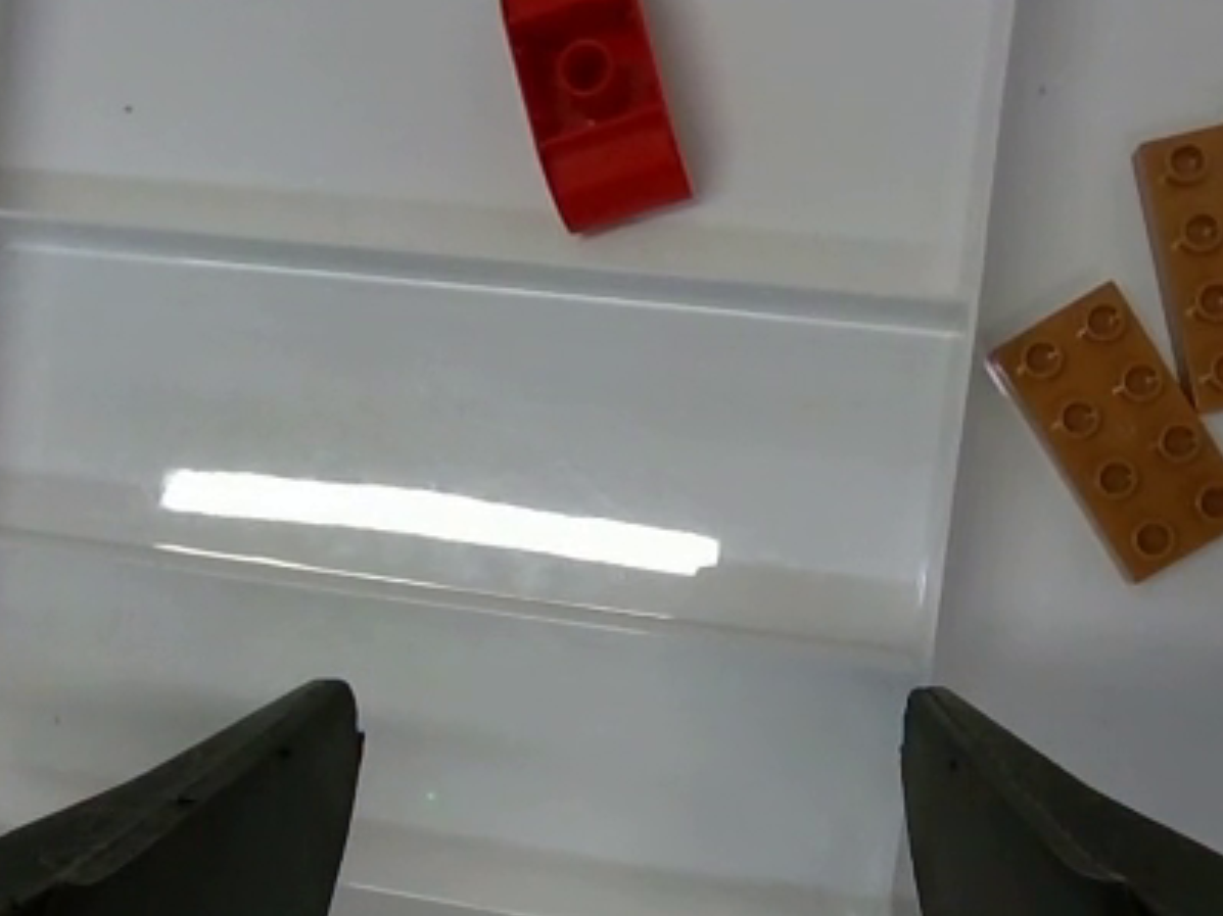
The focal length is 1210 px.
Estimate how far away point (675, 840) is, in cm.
29.7
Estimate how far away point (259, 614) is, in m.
0.31
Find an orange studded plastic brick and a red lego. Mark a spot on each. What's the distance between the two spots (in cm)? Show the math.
Orange studded plastic brick: pixel (1123, 436), depth ~ 27.3 cm
Red lego: pixel (593, 93), depth ~ 27.5 cm
Difference in the image plane ~ 14.4 cm
Depth difference = 27.5 - 27.3 = 0.2 cm
Straight-line distance = sqrt(difference in the image plane**2 + depth difference**2) = sqrt(14.4**2 + 0.2**2) = 14.4 cm
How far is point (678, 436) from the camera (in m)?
0.29
